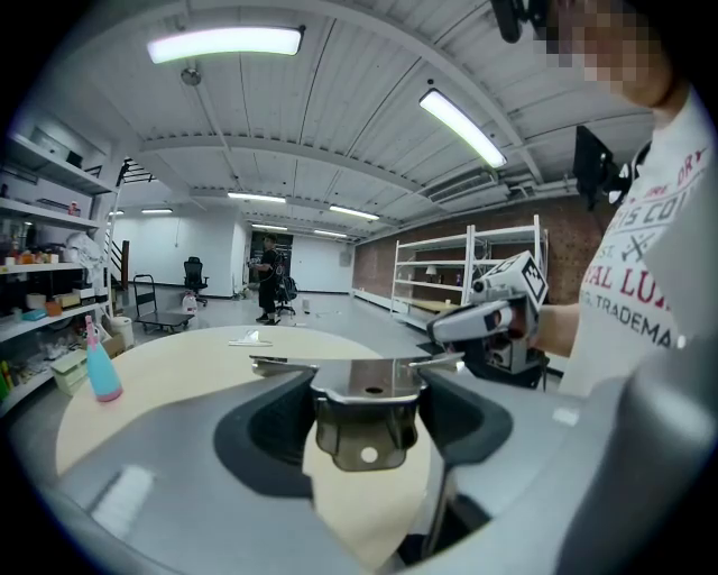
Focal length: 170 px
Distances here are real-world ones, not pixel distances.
how far between the point at (496,330) and the point at (490,246)
Roughly is fine.
Answer: 11 feet
Measure the spot seen at (365,421) to the point at (416,343), straight line. Roughly is fine.
Answer: 9 feet
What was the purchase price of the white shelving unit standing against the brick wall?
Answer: The purchase price of the shelving unit cannot be determined from the photo.
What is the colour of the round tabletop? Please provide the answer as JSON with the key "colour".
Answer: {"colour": "beige"}
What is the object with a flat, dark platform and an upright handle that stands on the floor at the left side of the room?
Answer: It is a platform trolley.
